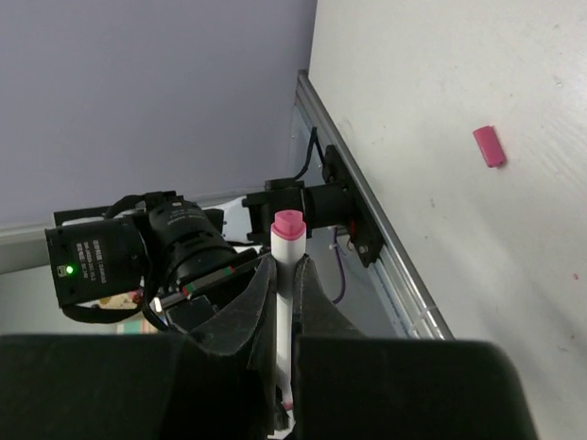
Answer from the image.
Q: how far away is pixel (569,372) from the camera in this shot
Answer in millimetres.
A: It's about 243 millimetres away.
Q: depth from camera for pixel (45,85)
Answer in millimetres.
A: Looks like 598 millimetres.
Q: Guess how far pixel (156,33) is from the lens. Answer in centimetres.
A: Somewhere near 58.3 centimetres.
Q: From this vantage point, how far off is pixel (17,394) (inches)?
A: It's 1.3 inches away.
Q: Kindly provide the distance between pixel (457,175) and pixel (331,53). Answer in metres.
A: I get 0.322 metres.
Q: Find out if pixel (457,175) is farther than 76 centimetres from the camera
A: Nope
